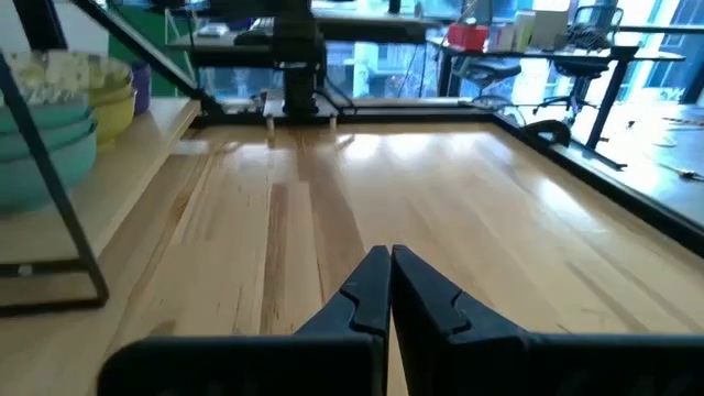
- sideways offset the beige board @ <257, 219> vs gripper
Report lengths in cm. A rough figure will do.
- Left 11 cm.
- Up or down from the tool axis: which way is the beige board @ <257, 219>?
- Down.
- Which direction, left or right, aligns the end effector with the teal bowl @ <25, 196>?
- Left.
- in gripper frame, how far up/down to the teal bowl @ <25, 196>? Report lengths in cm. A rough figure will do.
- Down 3 cm.
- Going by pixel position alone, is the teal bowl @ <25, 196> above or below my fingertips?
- Above.
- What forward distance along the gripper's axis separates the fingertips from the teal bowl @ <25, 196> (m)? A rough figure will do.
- 0.15 m.
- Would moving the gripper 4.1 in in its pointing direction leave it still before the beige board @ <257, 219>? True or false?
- True.
